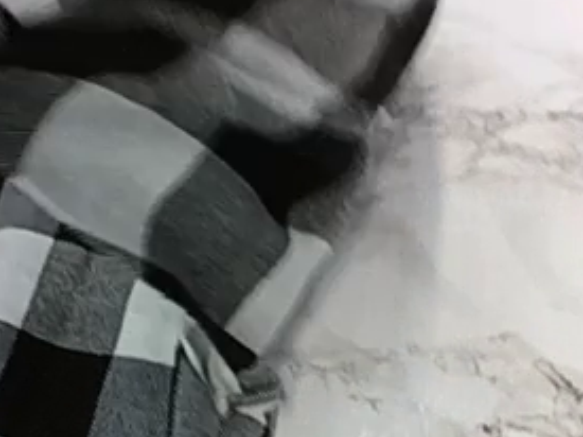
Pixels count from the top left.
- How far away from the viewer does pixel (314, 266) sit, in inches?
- 10.3 inches
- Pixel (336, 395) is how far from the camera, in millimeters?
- 240 millimeters
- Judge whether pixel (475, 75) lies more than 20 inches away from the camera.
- No
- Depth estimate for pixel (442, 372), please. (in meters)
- 0.241 meters
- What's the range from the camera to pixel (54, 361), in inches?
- 9.8 inches
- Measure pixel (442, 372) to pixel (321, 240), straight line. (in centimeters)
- 6.5 centimeters
